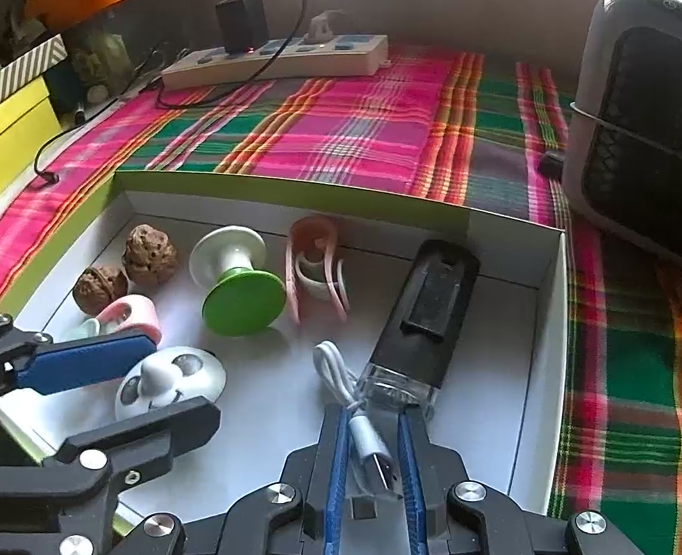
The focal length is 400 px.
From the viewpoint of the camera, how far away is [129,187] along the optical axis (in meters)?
0.211

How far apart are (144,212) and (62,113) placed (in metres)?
0.433

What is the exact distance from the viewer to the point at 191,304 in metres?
0.172

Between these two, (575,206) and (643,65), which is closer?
(643,65)

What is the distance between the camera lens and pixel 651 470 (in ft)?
0.320

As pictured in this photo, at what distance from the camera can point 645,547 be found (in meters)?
0.080

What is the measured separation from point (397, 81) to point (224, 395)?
1.003 feet

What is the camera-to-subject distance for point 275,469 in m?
0.120

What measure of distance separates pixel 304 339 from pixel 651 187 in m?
0.170

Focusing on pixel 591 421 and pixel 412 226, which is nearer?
pixel 591 421

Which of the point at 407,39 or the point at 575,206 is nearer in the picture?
the point at 575,206

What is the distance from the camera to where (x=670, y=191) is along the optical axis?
129 mm

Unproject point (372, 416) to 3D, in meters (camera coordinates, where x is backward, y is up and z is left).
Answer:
(-0.120, -0.044, -0.010)

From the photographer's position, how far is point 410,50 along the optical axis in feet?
1.291

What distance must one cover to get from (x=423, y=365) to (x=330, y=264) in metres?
0.056

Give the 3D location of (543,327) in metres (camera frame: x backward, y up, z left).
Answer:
(-0.129, -0.017, -0.073)

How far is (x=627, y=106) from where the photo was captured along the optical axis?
12.5cm
